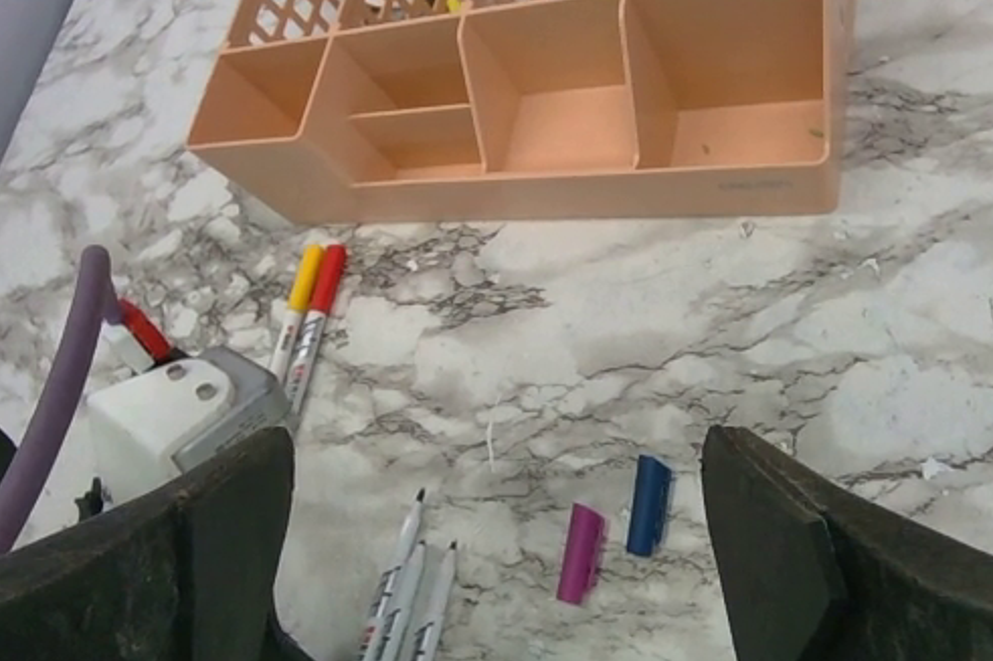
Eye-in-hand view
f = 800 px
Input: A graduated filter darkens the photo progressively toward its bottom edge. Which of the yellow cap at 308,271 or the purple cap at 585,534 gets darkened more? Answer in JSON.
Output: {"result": "the purple cap"}
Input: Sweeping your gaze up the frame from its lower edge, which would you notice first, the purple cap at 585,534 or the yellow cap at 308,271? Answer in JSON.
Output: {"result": "the purple cap"}
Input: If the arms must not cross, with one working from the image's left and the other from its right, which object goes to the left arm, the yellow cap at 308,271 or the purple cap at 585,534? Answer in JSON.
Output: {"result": "the yellow cap"}
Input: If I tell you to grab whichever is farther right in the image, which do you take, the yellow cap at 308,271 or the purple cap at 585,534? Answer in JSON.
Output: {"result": "the purple cap"}
